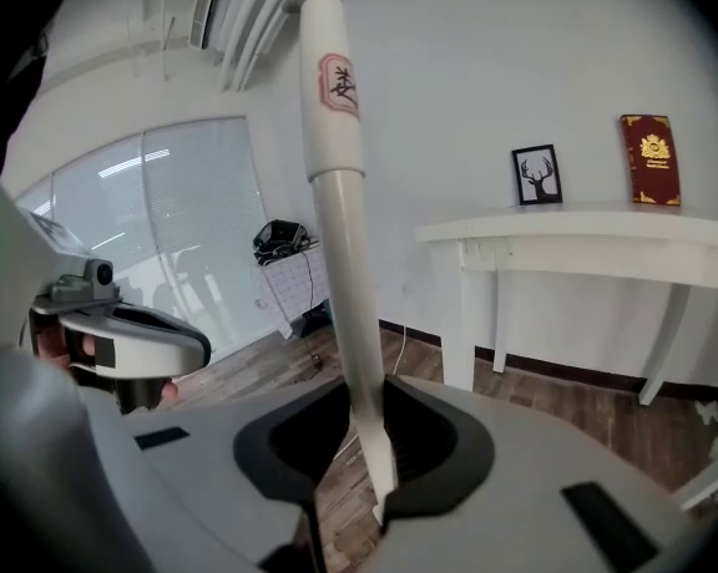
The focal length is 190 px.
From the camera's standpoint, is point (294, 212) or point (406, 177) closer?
point (406, 177)

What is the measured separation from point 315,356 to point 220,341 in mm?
1080

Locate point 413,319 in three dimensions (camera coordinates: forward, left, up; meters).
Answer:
(1.144, -0.339, -0.209)

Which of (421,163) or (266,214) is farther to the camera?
(266,214)

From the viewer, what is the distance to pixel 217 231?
59.13 inches

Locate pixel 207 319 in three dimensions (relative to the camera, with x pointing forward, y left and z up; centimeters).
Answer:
(149.4, 141.0, -30.7)

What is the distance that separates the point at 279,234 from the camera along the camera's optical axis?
1.558m

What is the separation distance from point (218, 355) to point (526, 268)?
2.189 meters

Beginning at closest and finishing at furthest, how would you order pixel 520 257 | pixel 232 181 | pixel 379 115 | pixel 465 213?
pixel 520 257 → pixel 465 213 → pixel 379 115 → pixel 232 181

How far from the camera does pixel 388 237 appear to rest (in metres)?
1.056

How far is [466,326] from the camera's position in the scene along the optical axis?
29.5cm

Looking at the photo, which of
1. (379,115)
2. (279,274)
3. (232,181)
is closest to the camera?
(379,115)

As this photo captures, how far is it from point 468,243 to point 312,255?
135.5cm

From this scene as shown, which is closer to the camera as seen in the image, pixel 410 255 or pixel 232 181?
pixel 410 255

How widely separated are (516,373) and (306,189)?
1.948 metres

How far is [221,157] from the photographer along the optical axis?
1.410 meters

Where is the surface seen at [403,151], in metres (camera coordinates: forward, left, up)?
(0.771, -0.204, 0.647)

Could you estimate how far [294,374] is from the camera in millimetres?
1168

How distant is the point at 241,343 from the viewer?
1.687 metres

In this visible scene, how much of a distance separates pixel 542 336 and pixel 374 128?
1282 mm

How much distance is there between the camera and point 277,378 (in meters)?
1.162

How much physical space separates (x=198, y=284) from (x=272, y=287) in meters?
0.847

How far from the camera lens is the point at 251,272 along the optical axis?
1.725m
